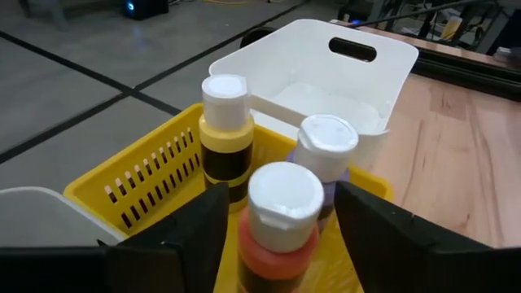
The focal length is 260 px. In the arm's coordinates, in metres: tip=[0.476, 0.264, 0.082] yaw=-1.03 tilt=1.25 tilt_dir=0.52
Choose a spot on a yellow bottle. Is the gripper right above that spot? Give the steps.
Yellow bottle: at (226, 124)
Spot straight below the gripper: (286, 194)
Error right in the picture ≈ -0.029 m
Error up in the picture ≈ 0.048 m
Picture right, in the arm's axes = (cos(yaw), sin(yaw)) = (cos(-1.03), sin(-1.03)) = (0.515, -0.857)
Picture up, in the arm's axes = (-sin(yaw), cos(yaw)) = (0.857, 0.515)
Move = error right × picture right + error up × picture up = -0.029 × (0.515, -0.857) + 0.048 × (0.857, 0.515) = (0.026, 0.050) m
Goal = tip + move = (0.476, 0.264) + (0.026, 0.050) = (0.502, 0.314) m
Distance to move = √(0.026² + 0.050²) = 0.056 m
Lined up (within 0.02 m)? 0.056 ≥ 0.02, so no
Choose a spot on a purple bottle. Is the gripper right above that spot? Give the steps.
Purple bottle: at (328, 135)
Spot straight below the gripper: (286, 194)
Error right in the picture ≈ 0.019 m
Error up in the picture ≈ 0.021 m
Picture right, in the arm's axes = (cos(yaw), sin(yaw)) = (cos(-1.03), sin(-1.03)) = (0.515, -0.857)
Picture up, in the arm's axes = (-sin(yaw), cos(yaw)) = (0.857, 0.515)
Move = error right × picture right + error up × picture up = 0.019 × (0.515, -0.857) + 0.021 × (0.857, 0.515) = (0.028, -0.005) m
Goal = tip + move = (0.476, 0.264) + (0.028, -0.005) = (0.504, 0.259) m
Distance to move = √(0.028² + (-0.005)²) = 0.028 m
Lined up (within 0.02 m)? 0.028 ≥ 0.02, so no
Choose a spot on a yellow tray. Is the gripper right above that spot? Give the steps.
Yellow tray: at (159, 159)
Spot straight below the gripper: (286, 194)
Error right in the picture ≈ -0.080 m
Error up in the picture ≈ 0.067 m
Picture right, in the arm's axes = (cos(yaw), sin(yaw)) = (cos(-1.03), sin(-1.03)) = (0.515, -0.857)
Picture up, in the arm's axes = (-sin(yaw), cos(yaw)) = (0.857, 0.515)
Move = error right × picture right + error up × picture up = -0.080 × (0.515, -0.857) + 0.067 × (0.857, 0.515) = (0.016, 0.103) m
Goal = tip + move = (0.476, 0.264) + (0.016, 0.103) = (0.492, 0.367) m
Distance to move = √(0.016² + 0.103²) = 0.104 m
Lined up (within 0.02 m)? 0.104 ≥ 0.02, so no
